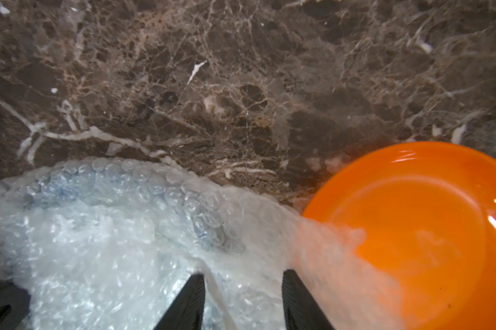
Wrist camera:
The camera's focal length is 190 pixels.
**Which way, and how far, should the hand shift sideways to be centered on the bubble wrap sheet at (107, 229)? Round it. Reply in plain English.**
About 4 inches left.

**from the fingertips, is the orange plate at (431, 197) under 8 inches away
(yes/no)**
yes

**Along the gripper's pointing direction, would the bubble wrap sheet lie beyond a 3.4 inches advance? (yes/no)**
no

